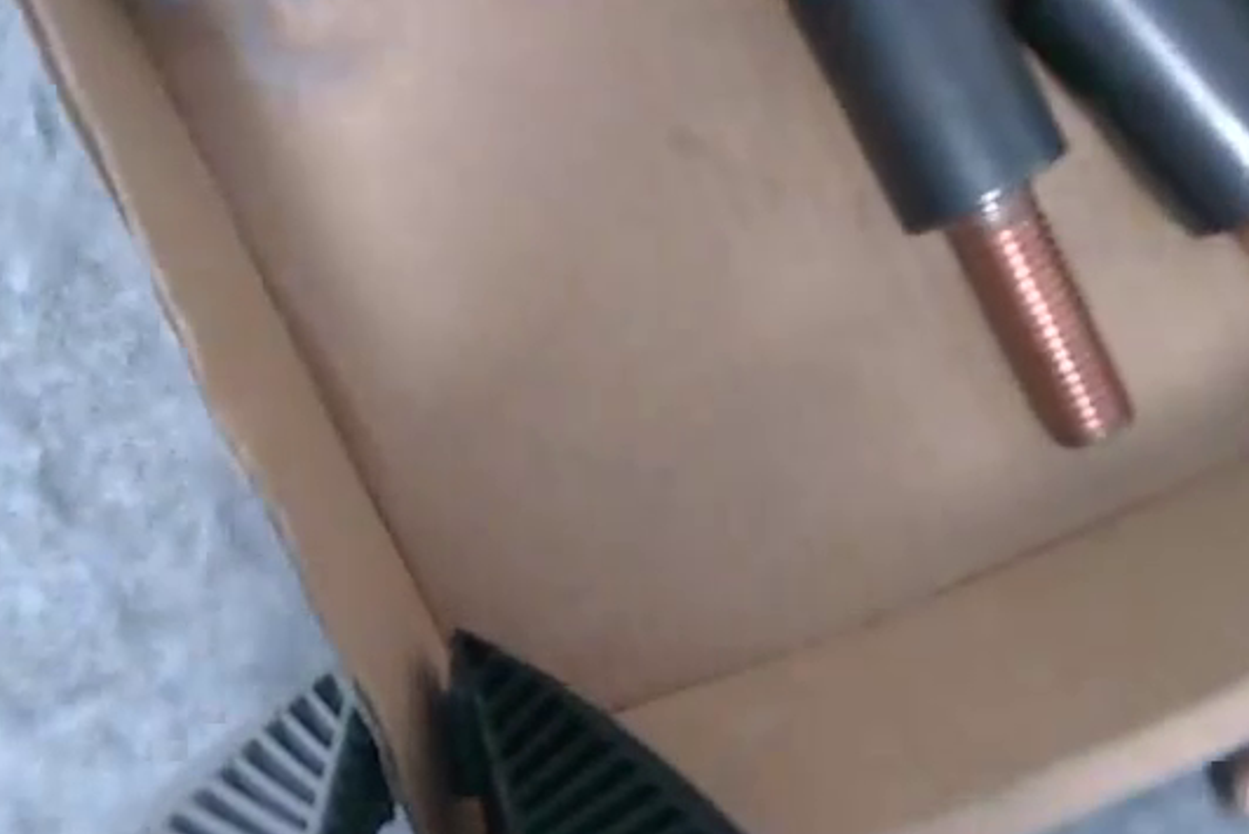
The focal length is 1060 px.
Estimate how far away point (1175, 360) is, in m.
0.150
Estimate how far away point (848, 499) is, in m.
0.150
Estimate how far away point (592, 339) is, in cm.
14.6
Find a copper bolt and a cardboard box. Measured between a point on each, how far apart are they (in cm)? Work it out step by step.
Copper bolt: pixel (1029, 294), depth ≈ 13.9 cm
Cardboard box: pixel (585, 370), depth ≈ 14.7 cm
Difference across the image ≈ 5.8 cm
Depth difference = 14.7 - 13.9 = 0.8 cm
Distance = √(difference across the image² + depth difference²) = √(5.8² + 0.8²) = 5.9 cm
